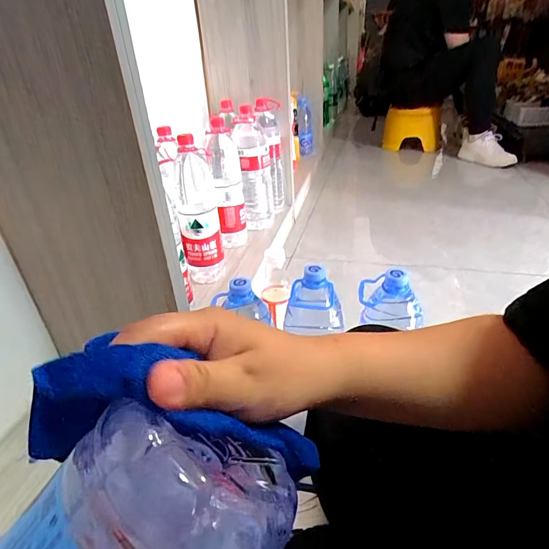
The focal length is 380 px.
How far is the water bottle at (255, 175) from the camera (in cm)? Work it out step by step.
Opposite edges: (243, 104), (265, 229)
Physical size ≈ 34.9 cm
Apparent size = √((265 − 243)² + (229 − 104)²) = 127 px
Distance = focal length × physical size ÷ apparent size = 380 × 34.9 ÷ 127 = 104.4 cm
